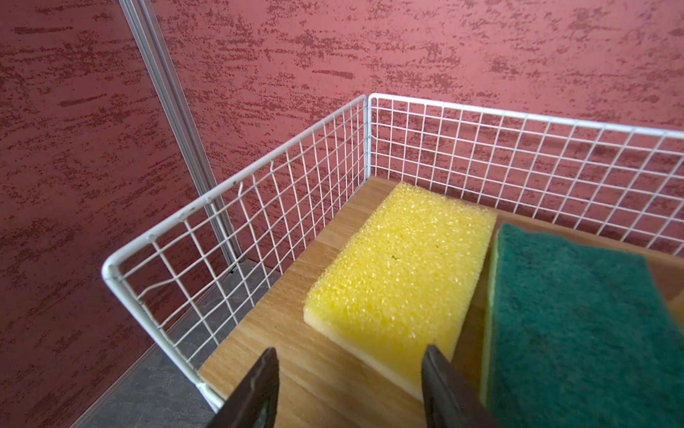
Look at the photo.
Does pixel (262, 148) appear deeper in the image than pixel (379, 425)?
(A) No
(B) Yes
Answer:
B
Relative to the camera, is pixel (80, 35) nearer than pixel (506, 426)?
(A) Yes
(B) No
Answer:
B
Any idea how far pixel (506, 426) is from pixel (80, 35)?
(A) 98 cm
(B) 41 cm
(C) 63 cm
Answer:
C
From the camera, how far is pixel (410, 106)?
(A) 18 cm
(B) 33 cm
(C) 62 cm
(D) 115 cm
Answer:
B
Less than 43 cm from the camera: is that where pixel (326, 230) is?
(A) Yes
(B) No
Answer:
A
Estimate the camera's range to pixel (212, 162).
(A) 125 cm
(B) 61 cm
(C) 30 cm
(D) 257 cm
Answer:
B
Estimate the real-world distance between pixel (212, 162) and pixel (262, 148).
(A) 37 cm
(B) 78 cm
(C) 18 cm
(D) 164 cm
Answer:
C
